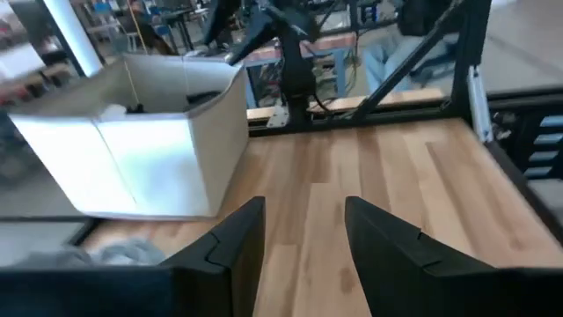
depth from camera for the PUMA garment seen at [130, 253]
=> Depth: 41.0 centimeters.
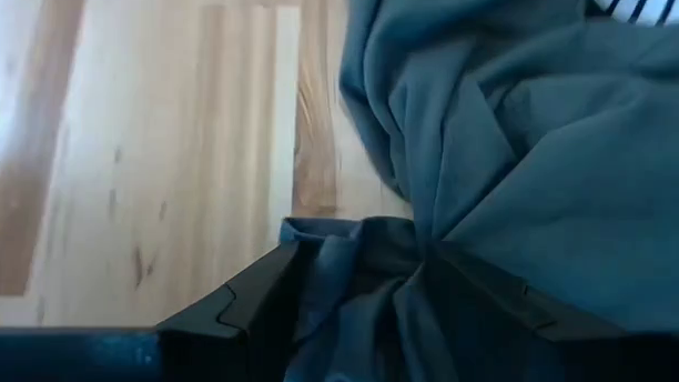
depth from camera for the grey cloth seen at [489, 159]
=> Depth: 11.1 centimeters.
